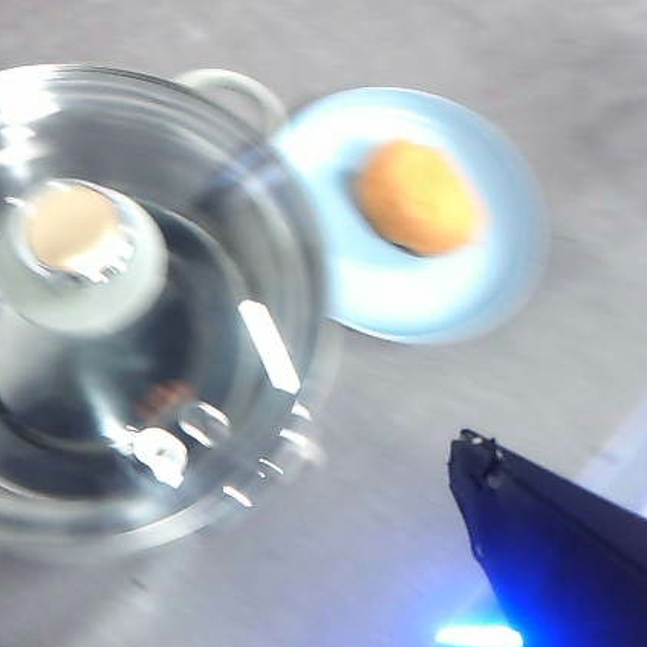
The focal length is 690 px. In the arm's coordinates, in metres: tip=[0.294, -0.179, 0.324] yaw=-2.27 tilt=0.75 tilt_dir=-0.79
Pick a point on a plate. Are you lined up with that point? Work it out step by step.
Plate: at (390, 292)
Going straight down, the gripper lands at: (180, 556)
Offset right in the image ≈ 0.144 m
Offset up in the image ≈ 0.175 m
Image right, in the arm's axes = (cos(yaw), sin(yaw)) = (cos(-2.27), sin(-2.27)) = (-0.644, -0.765)
Image up, in the arm's axes = (-sin(yaw), cos(yaw)) = (0.765, -0.644)
Move = offset right × image right + offset up × image up = 0.144 × (-0.644, -0.765) + 0.175 × (0.765, -0.644) = (0.041, -0.223) m
Target = tip + move = (0.294, -0.179) + (0.041, -0.223) = (0.335, -0.402) m
Distance to move = √(0.041² + (-0.223)²) = 0.227 m
Lined up (within 0.02 m)? 0.227 ≥ 0.02, so no
